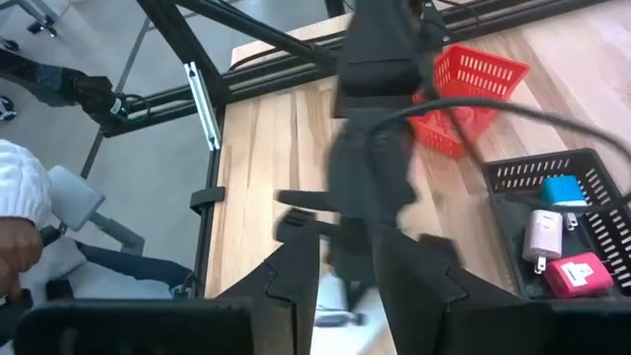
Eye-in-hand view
Is the spot at pixel (581,296) further away from the camera than the spot at pixel (579,316)? Answer yes or no. -> Yes
Is the spot at pixel (456,95) further away from the camera than the spot at pixel (409,252)? Answer yes or no. -> Yes
Give the 3D distance separating the spot at pixel (456,95) and the spot at pixel (581,296). I need it in inches. Reply in plain English. -> A string stretched from the spot at pixel (456,95) to the spot at pixel (581,296) would measure 12 inches.
Would you say the spot at pixel (306,262) is behind the spot at pixel (466,248), depth-wise, from the camera's view? Answer yes or no. -> No
What's the range from the camera to the spot at pixel (523,233), in inches? Reply in plain English. -> Looking through the camera, the spot at pixel (523,233) is about 14 inches away.
